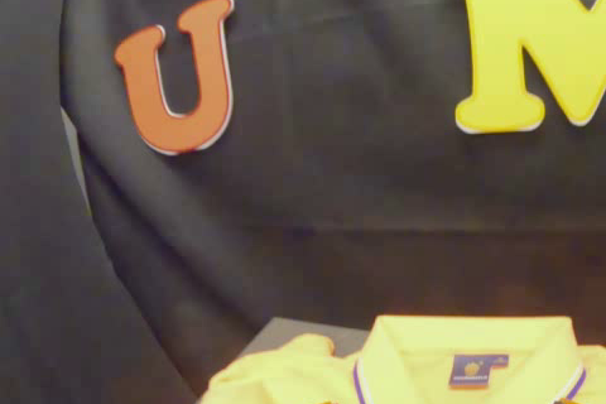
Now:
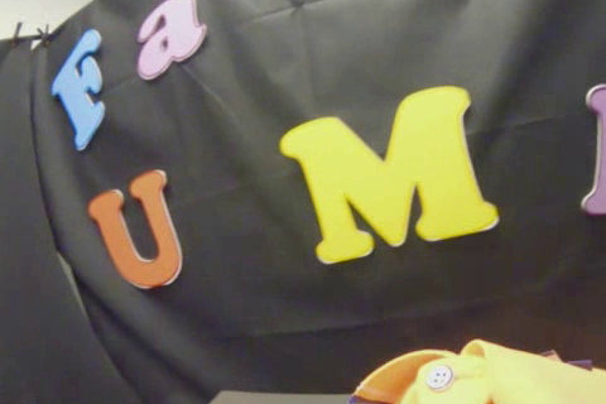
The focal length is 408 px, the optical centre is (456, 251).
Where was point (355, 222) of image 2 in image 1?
[527, 81]
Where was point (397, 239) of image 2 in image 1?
[581, 115]
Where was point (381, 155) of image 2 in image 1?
[586, 2]
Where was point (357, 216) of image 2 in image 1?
[533, 72]
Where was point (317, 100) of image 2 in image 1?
out of view
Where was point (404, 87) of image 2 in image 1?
out of view
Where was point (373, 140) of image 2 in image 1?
out of view
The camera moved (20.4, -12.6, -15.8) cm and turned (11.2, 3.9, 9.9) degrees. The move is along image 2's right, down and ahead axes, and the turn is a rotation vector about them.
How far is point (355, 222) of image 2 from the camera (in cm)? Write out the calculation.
Same point in image 1: (527, 81)
Lens distortion: too large to triangulate
Depth by eye ~ 71.1 cm
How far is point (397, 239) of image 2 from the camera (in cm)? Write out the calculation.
Same point in image 1: (581, 115)
Lens distortion: too large to triangulate
Depth by eye ~ 72.4 cm
